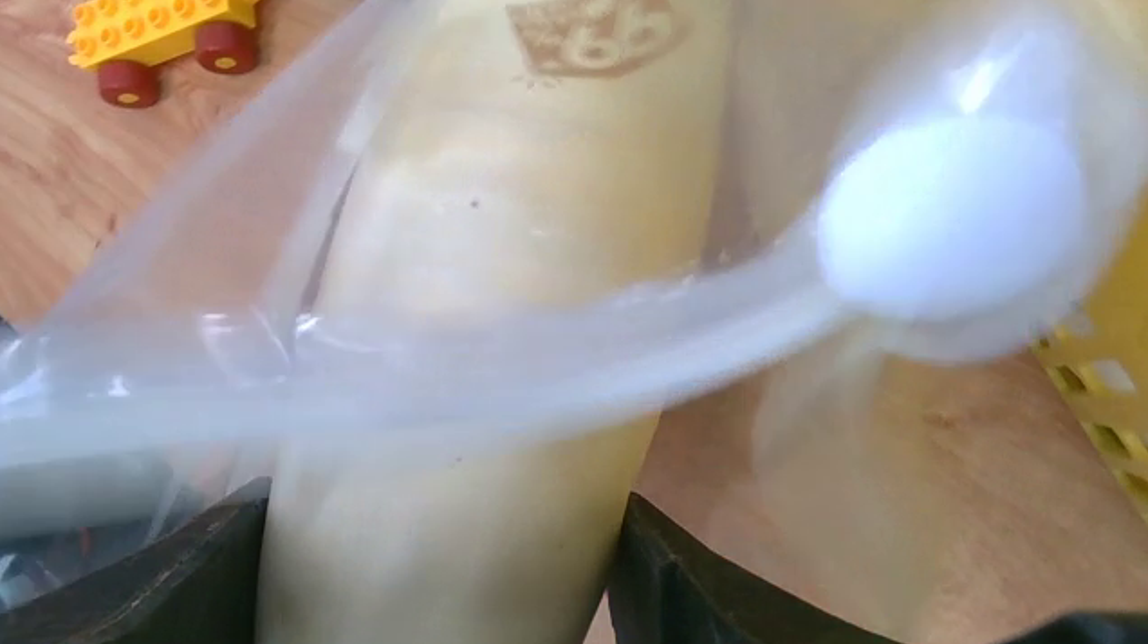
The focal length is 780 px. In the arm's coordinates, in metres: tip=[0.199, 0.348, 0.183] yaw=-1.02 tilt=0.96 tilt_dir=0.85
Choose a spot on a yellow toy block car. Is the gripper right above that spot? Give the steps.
Yellow toy block car: at (170, 20)
Where the gripper would land: (445, 500)
Error right in the image ≈ -0.207 m
Error up in the image ≈ 0.204 m
Image right, in the arm's axes = (cos(yaw), sin(yaw)) = (cos(-1.02), sin(-1.02)) = (0.523, -0.852)
Image up, in the arm's axes = (-sin(yaw), cos(yaw)) = (0.852, 0.523)
Move = error right × image right + error up × image up = -0.207 × (0.523, -0.852) + 0.204 × (0.852, 0.523) = (0.066, 0.283) m
Goal = tip + move = (0.199, 0.348) + (0.066, 0.283) = (0.265, 0.631) m
Length of the move = √(0.066² + 0.283²) = 0.291 m
Lined up (within 0.02 m)? 0.291 ≥ 0.02, so no
